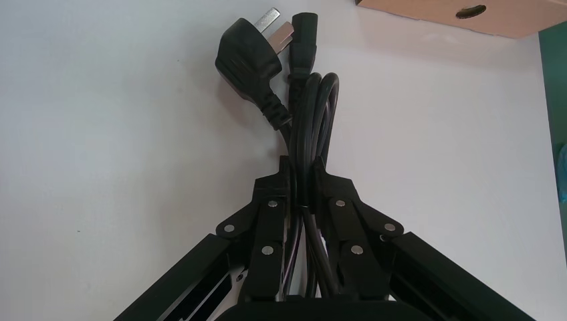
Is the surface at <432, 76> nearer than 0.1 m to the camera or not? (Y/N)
N

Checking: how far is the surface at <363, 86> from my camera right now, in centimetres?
21.5 cm

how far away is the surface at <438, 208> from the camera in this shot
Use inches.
9.3 in

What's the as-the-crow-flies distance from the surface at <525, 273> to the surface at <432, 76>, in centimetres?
20.8 cm

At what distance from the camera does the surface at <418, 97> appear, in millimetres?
237 mm

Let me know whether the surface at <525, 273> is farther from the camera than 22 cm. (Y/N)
Y

